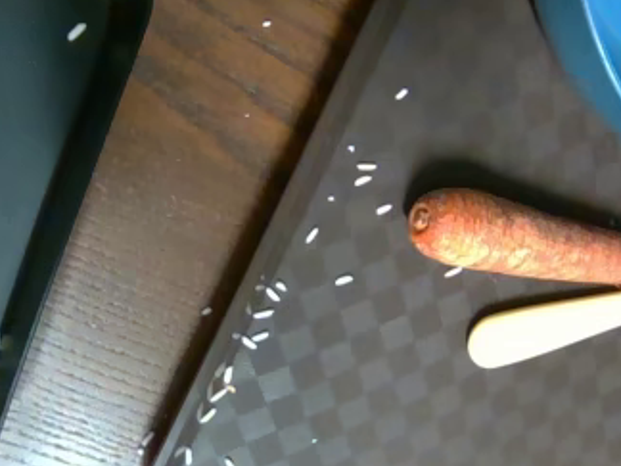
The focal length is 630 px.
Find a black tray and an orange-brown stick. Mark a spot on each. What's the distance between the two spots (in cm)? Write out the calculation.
Black tray: at (388, 440), depth ≈ 25.2 cm
Orange-brown stick: at (478, 233), depth ≈ 20.4 cm
Offset across the image ≈ 8.1 cm
Depth offset = 25.2 - 20.4 = 4.8 cm
Distance = √(offset across the image² + depth offset²) = √(8.1² + 4.8²) = 9.4 cm
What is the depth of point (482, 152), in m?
0.23
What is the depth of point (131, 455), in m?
0.23
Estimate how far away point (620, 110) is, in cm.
18.9
